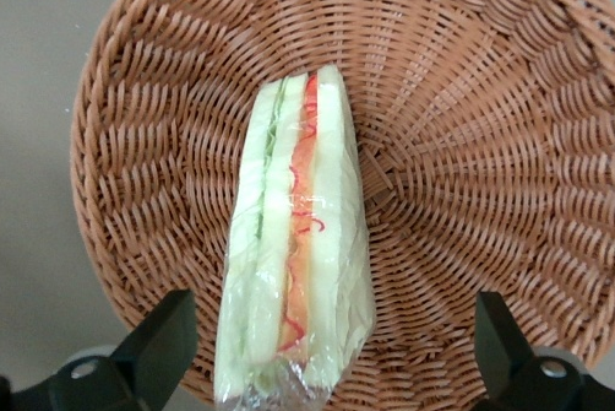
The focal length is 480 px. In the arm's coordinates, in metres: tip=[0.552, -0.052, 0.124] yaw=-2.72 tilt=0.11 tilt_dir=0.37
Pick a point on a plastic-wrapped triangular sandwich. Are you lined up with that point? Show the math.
Plastic-wrapped triangular sandwich: pixel (295, 250)
Going straight down, the gripper lands at: (356, 253)
Error right in the image ≈ -0.022 m
Error up in the image ≈ 0.007 m
Image right, in the arm's axes = (cos(yaw), sin(yaw)) = (cos(-2.72), sin(-2.72)) = (-0.912, -0.409)
Image up, in the arm's axes = (-sin(yaw), cos(yaw)) = (0.409, -0.912)
Move = error right * image right + error up * image up = -0.022 * (-0.912, -0.409) + 0.007 * (0.409, -0.912) = (0.023, 0.003) m
Target = tip + move = (0.552, -0.052) + (0.023, 0.003) = (0.575, -0.049) m
Distance to move = sqrt(0.023^2 + 0.003^2) = 0.023 m
Lined up (within 0.02 m)? 0.023 >= 0.02, so no
